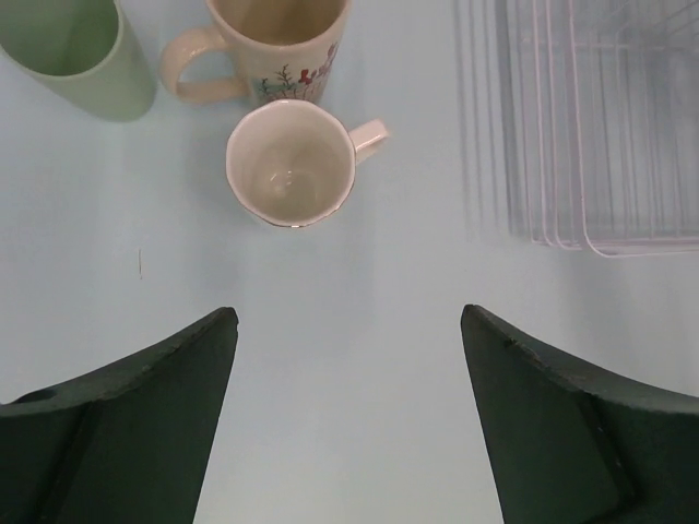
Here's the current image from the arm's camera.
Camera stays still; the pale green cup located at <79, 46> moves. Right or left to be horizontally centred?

right

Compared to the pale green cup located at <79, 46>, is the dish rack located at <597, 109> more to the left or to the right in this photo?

right

